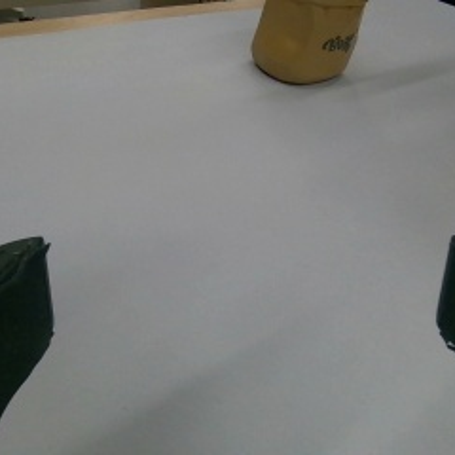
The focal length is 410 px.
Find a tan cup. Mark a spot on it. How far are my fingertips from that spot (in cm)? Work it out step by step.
Where the fingertips would meet: pixel (236, 255), depth ≈ 11.4 cm
Tan cup: pixel (306, 36), depth ≈ 30.7 cm
Forward = object depth − fingertip depth = 30.7 − 11.4 = 19.3 cm
Right of the fingertips ≈ 6.9 cm
Down from the fingertips ≈ -15.0 cm
Distance = √(forward² + right² + down²) = √(19.3² + 6.9² + (-15.0)²) = 25.4 cm
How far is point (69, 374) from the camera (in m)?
0.144
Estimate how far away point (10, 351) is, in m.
0.073
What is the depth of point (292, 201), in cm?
22.5
